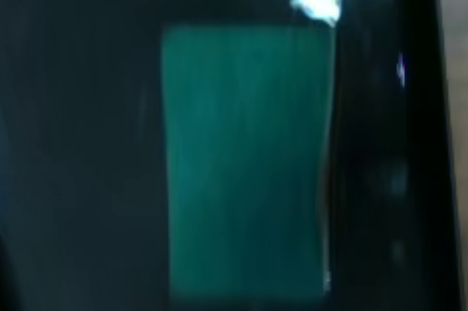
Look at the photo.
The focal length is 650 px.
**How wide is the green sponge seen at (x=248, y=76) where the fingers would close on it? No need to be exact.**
54 mm

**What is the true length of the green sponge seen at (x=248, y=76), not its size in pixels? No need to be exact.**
93 mm

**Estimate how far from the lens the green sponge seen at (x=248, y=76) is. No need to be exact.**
208 mm

